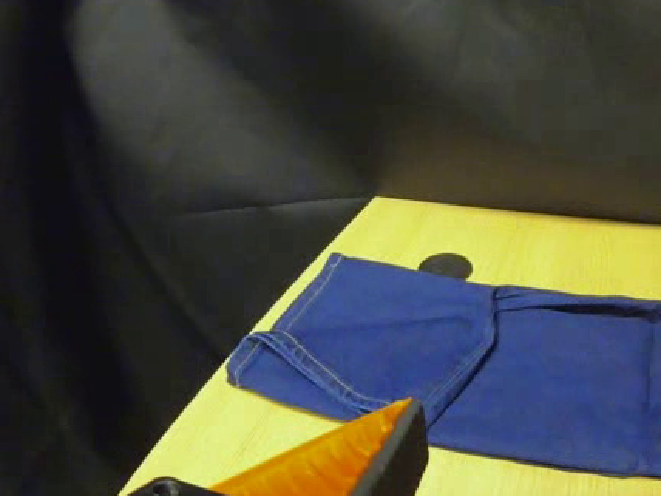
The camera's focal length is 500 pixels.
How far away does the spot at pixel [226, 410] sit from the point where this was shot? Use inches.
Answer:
About 14.8in from the camera.
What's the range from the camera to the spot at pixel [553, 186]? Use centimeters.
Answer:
49.0cm or so.
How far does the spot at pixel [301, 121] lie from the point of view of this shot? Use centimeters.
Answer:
Maybe 58.3cm.
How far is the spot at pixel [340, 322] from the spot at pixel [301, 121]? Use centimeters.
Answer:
Estimated: 28.3cm.
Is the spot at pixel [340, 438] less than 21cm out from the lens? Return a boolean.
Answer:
True
